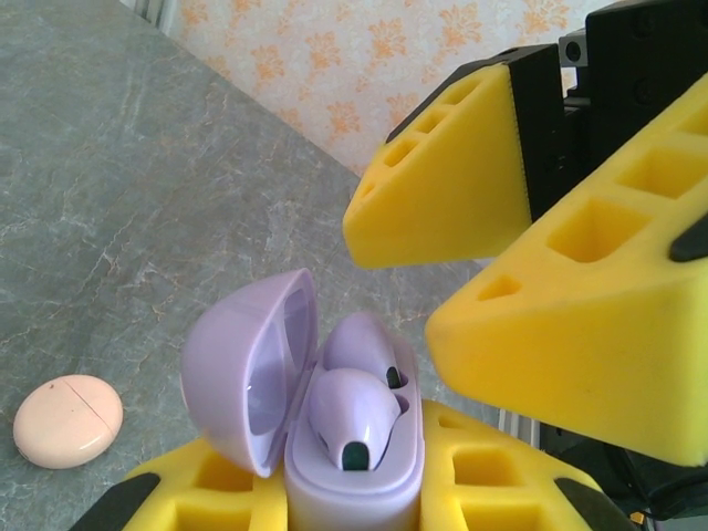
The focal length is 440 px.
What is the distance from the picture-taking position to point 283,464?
0.210 feet

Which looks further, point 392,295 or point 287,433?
point 392,295

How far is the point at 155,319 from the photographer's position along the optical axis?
1.028 ft

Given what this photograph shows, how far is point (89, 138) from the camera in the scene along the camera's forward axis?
402 mm

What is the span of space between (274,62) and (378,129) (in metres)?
0.19

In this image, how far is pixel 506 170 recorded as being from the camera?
0.411 ft

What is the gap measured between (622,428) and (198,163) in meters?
0.46

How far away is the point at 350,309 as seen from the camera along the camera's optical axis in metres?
0.42

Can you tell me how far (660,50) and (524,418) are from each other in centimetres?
42.4

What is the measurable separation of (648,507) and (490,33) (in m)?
0.51

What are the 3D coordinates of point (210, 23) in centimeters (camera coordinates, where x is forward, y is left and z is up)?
(65.4, 20.9, 36.8)

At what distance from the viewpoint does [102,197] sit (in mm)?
363

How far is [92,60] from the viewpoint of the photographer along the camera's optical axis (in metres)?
0.49

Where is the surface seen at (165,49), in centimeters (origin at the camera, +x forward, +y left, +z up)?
(59.1, 25.1, 29.8)

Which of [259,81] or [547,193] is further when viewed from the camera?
[259,81]

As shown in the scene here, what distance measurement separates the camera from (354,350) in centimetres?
8.0

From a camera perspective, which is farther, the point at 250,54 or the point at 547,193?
the point at 250,54

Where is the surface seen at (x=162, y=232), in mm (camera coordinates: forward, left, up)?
(371, 159, 29)

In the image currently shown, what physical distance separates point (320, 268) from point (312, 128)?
1.032 ft

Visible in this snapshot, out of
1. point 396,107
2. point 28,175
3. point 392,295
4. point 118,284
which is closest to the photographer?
point 118,284

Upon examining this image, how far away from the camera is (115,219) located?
0.35 metres

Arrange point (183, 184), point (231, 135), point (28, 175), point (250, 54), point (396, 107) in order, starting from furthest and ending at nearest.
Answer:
1. point (250, 54)
2. point (396, 107)
3. point (231, 135)
4. point (183, 184)
5. point (28, 175)

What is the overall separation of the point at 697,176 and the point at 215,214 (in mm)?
402
